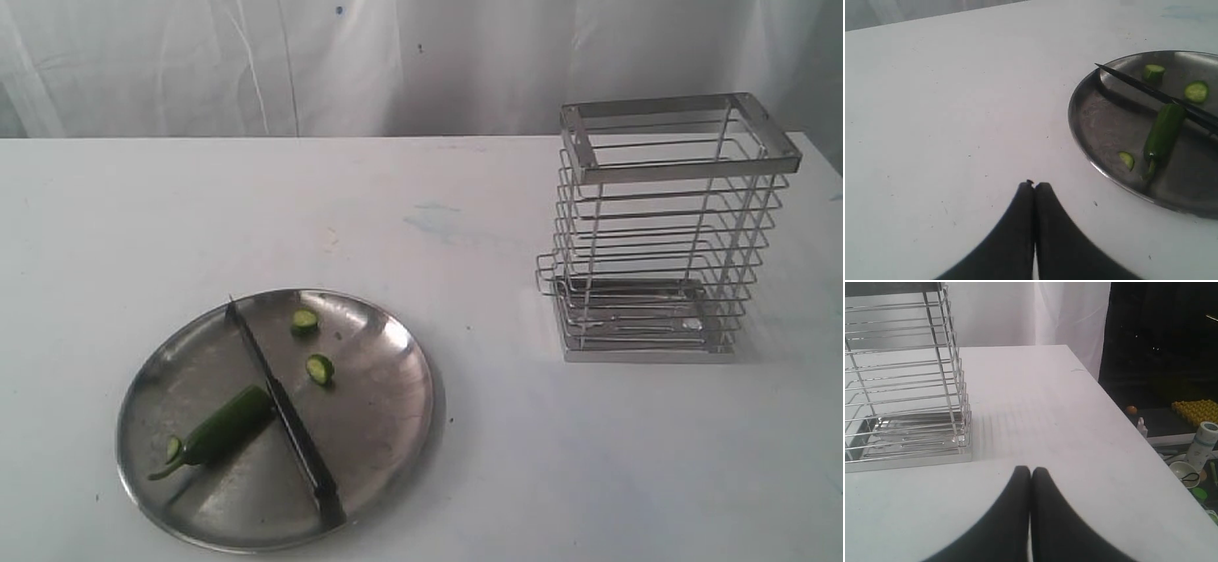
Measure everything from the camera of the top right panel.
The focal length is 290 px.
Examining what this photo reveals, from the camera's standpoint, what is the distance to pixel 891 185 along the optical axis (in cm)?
29.3

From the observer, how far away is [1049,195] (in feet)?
0.331

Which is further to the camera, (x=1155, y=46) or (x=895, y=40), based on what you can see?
(x=895, y=40)

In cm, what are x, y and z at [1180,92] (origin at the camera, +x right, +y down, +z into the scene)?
(18.6, -4.2, 36.0)

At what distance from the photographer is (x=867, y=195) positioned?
28.6 centimetres

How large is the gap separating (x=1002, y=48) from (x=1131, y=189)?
13.77 inches

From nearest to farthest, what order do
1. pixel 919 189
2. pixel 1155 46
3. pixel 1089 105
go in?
pixel 919 189 < pixel 1089 105 < pixel 1155 46

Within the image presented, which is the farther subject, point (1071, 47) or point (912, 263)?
point (1071, 47)

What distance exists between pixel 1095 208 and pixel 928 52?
16.46 inches

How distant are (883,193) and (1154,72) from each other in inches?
13.87

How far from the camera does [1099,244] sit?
0.228 m

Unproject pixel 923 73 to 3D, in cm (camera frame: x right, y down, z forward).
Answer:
(-17.4, -8.7, 46.6)

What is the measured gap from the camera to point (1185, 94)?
352 mm

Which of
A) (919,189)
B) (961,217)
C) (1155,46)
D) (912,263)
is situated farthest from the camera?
(1155,46)

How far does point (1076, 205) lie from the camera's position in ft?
0.842

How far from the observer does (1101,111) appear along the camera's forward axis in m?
0.349

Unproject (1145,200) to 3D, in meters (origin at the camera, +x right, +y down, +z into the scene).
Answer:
(0.101, 0.064, 0.254)

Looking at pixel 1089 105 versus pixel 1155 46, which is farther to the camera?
pixel 1155 46

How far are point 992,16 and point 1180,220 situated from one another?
55.2cm

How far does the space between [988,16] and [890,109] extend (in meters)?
0.339

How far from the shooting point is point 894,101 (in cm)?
41.0

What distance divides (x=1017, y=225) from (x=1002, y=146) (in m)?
0.241

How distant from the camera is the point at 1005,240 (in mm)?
75
